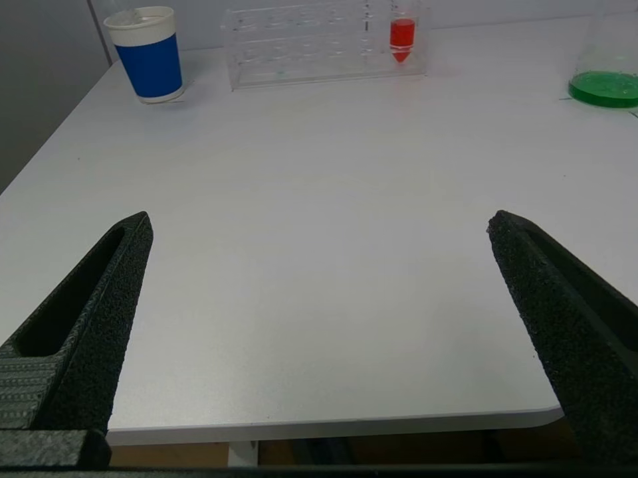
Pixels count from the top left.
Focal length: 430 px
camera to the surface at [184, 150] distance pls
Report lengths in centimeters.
approximately 42.8cm
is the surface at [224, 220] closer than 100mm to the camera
no
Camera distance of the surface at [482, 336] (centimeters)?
approximately 25.0cm
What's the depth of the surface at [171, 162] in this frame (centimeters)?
approximately 41.0cm
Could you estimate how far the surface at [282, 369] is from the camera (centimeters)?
approximately 23.7cm
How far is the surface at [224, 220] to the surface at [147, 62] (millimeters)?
approximately 266mm
